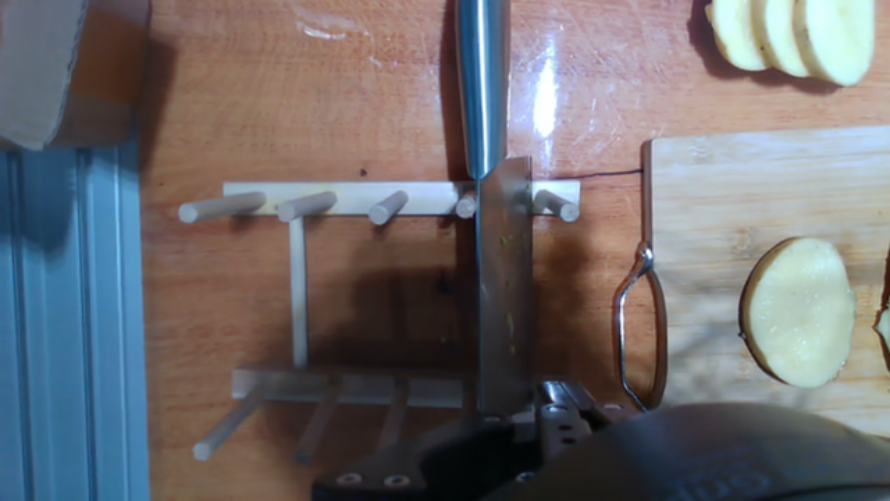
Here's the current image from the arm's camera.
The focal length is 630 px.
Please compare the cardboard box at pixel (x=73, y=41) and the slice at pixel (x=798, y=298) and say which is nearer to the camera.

the cardboard box

